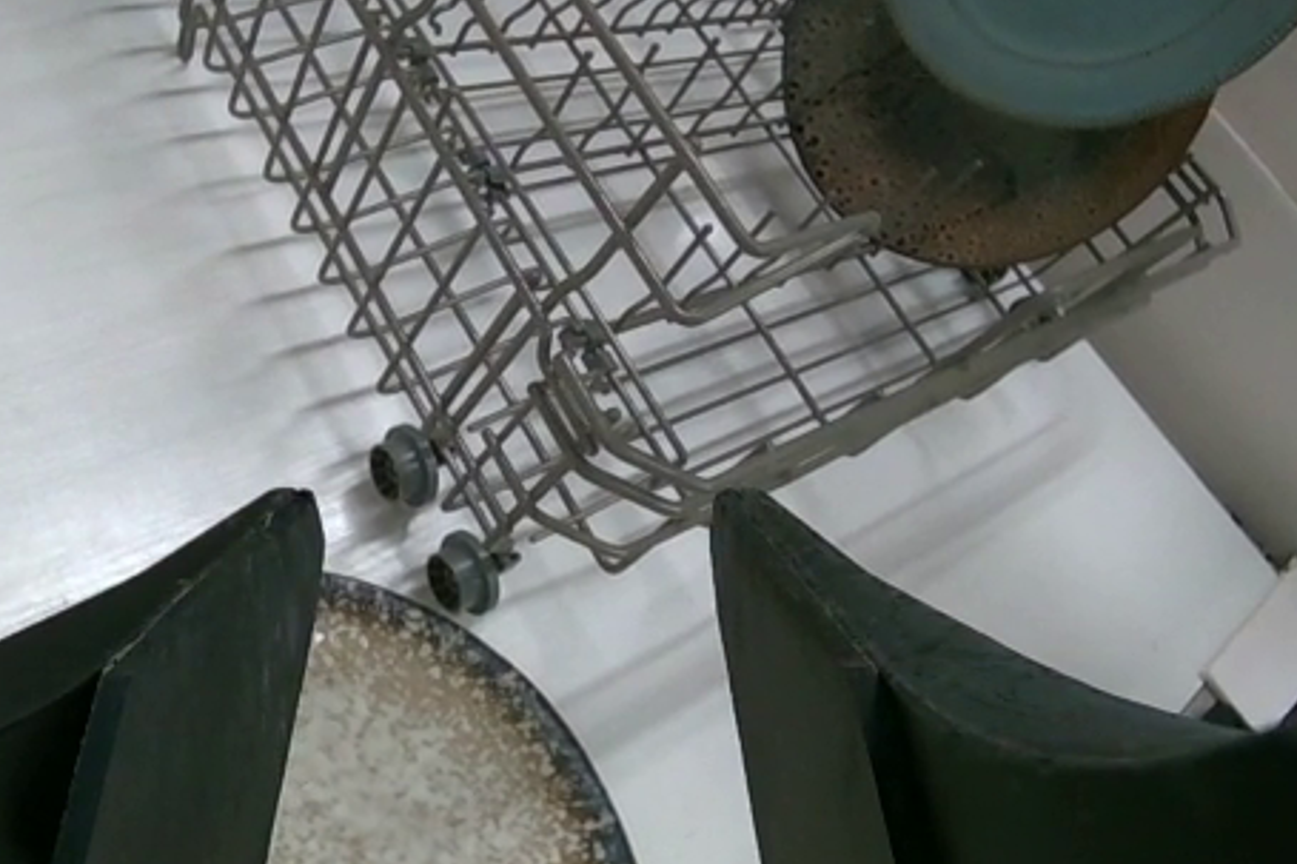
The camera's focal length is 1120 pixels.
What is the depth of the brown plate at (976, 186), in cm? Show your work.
Real size: about 22.5 cm
Opposite edges: (787, 24), (1121, 216)
Size in pixels = sqrt((1121 - 787)^2 + (216 - 24)^2) = 385 px
Distance from the camera = focal length * real size / size in pixels = 1120 * 22.5 / 385 = 65.5 cm
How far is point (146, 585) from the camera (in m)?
0.106
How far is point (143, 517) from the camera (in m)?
0.434
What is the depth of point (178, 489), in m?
0.447
